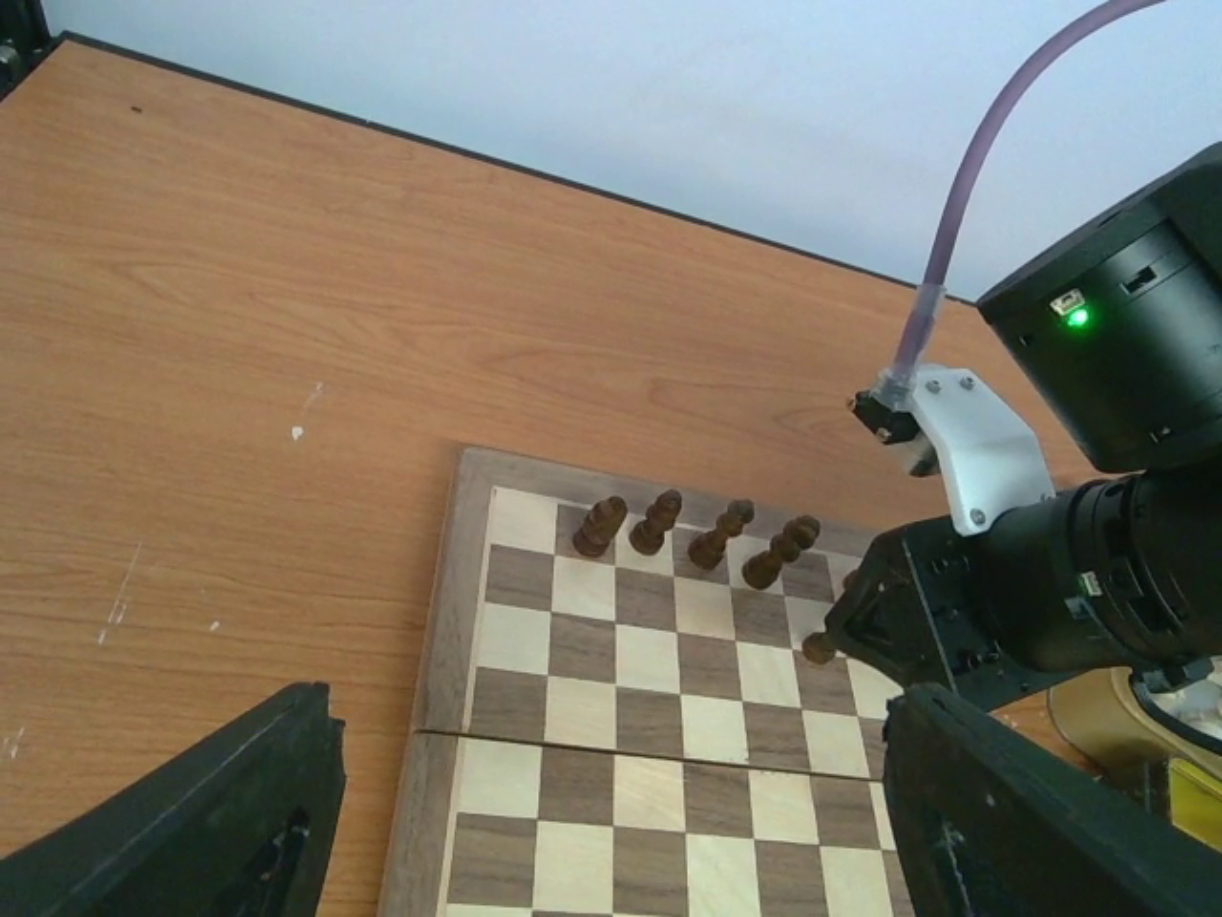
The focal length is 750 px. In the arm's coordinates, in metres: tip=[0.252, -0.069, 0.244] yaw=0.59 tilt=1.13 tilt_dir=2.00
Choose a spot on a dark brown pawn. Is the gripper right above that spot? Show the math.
Dark brown pawn: pixel (707, 549)
Spot straight below the gripper: below the image
Error right in the image ≈ 0.115 m
Error up in the image ≈ 0.167 m
Image right, in the arm's axes = (cos(yaw), sin(yaw)) = (cos(0.59), sin(0.59)) = (0.831, 0.556)
Image up, in the arm's axes = (-sin(yaw), cos(yaw)) = (-0.556, 0.831)
Move = error right · image right + error up · image up = 0.115 · (0.831, 0.556) + 0.167 · (-0.556, 0.831) = (0.003, 0.203) m
New position = tip + move = (0.252, -0.069) + (0.003, 0.203) = (0.255, 0.134) m
Distance to move = √(0.003² + 0.203²) = 0.203 m
Lined up (within 0.02 m)? 0.203 ≥ 0.02, so no
